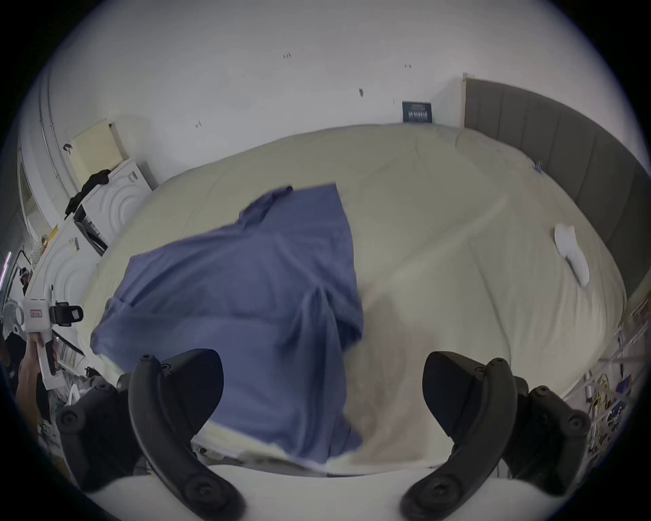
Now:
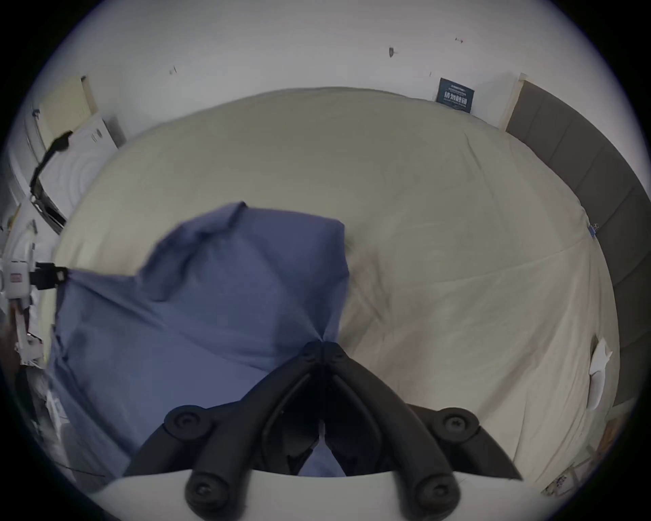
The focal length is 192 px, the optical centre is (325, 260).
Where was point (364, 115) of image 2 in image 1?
[349, 150]
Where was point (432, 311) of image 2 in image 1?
[384, 216]
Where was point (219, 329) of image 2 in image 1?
[299, 232]
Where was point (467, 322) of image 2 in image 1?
[402, 218]
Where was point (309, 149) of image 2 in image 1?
[322, 173]
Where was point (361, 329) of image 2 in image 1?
[355, 223]
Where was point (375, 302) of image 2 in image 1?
[359, 216]
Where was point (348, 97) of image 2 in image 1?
[337, 138]
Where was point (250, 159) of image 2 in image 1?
[292, 180]
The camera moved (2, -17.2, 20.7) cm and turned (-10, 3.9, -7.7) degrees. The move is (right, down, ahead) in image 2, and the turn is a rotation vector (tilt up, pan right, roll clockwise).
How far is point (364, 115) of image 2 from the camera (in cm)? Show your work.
Same point in image 1: (349, 150)
Lens distortion: too large to triangulate
Depth by eye ≈ 32.3 cm
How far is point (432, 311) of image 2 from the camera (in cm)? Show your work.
Same point in image 1: (384, 216)
Lens distortion: too large to triangulate
Depth by eye ≈ 13.3 cm
